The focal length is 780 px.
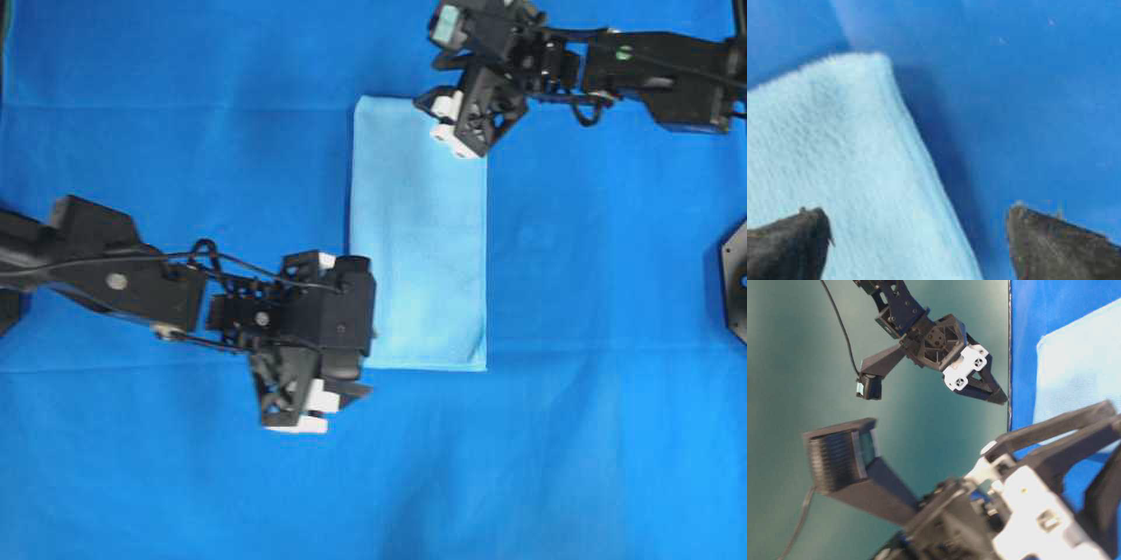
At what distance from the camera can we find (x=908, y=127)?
0.229 m

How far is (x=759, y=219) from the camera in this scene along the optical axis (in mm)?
221

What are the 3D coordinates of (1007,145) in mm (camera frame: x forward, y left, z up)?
(232, -22, -1)

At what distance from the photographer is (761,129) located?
22.7 centimetres

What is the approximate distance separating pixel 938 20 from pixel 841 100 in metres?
0.039

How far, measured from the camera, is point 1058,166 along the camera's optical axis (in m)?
0.231

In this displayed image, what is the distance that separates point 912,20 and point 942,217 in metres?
0.060

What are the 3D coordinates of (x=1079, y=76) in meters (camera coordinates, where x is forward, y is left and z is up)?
(0.238, -0.044, 0.019)

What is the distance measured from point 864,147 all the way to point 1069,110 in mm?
63

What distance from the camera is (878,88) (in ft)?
0.754

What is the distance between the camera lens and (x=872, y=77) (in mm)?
230

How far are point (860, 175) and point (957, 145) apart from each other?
30 millimetres

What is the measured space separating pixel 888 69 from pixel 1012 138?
0.137 ft

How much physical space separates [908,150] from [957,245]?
0.031m

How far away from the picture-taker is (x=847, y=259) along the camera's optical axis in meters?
0.220

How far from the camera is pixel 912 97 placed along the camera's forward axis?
9.19 inches

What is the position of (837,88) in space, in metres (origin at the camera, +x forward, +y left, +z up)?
(0.230, 0.028, 0.015)

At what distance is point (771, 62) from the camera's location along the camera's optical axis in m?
0.233
